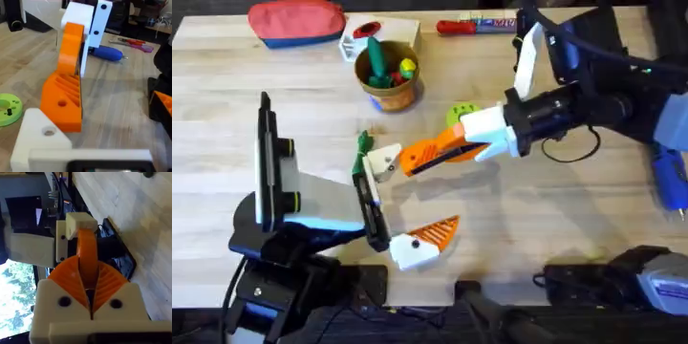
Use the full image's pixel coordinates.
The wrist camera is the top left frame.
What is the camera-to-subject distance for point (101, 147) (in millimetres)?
339

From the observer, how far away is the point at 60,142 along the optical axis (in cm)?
9.6

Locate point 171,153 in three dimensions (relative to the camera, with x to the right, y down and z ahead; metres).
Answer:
(0.169, 0.135, 0.360)

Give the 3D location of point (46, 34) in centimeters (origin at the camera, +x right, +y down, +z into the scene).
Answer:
(-18.4, -23.6, 78.9)

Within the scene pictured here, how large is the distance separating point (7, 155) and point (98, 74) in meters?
0.365

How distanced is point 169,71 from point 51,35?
0.545 m

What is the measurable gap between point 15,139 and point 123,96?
305 mm

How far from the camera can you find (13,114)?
1.130 ft

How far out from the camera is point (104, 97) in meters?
0.475

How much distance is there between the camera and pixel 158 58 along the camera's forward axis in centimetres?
47.2

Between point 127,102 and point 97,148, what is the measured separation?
0.177 meters

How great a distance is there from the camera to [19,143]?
95 mm

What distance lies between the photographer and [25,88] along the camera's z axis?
17.64 inches

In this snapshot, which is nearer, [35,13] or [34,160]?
[34,160]

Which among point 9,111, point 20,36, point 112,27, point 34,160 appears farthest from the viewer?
point 112,27

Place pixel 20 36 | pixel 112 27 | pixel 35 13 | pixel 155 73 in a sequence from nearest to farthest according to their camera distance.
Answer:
pixel 35 13, pixel 155 73, pixel 20 36, pixel 112 27

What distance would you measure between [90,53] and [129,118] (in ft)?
1.103

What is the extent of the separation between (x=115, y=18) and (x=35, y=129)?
1750 mm

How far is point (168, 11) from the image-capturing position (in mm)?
2182

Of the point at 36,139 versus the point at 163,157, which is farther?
the point at 163,157

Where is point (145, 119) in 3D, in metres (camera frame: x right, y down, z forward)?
(0.143, 0.080, 0.431)

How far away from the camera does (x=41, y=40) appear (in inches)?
28.69
